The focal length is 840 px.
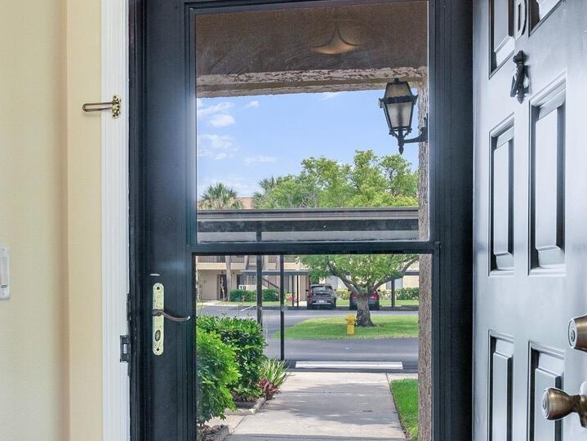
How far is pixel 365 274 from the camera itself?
2.34 metres

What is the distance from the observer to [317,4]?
2.38 m

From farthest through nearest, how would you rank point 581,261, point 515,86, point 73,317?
point 73,317, point 515,86, point 581,261

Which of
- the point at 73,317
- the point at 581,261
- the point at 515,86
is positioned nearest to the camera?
the point at 581,261

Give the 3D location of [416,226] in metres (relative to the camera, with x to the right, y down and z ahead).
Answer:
(0.32, 0.02, 2.34)

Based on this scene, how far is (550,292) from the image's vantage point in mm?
1535

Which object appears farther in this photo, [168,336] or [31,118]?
[168,336]

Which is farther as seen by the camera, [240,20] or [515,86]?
[240,20]

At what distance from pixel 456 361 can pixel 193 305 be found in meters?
0.72

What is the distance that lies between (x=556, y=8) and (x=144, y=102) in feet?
3.89

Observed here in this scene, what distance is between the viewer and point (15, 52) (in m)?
1.87

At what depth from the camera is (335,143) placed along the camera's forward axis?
235 cm

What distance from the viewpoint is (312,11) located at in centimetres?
238

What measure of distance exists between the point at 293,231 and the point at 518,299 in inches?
29.8

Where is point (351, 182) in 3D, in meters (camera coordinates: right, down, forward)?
(0.15, -0.10, 2.35)

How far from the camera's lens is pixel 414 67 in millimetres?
2363

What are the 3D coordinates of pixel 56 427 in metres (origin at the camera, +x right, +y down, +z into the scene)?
(-0.61, 0.54, 2.11)

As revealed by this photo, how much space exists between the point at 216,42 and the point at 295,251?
0.62 metres

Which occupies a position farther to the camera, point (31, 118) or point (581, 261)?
point (31, 118)

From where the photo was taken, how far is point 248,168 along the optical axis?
2.36 metres

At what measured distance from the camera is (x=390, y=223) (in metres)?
2.34

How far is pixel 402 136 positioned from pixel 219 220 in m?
0.54

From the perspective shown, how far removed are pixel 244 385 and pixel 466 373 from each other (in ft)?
1.94
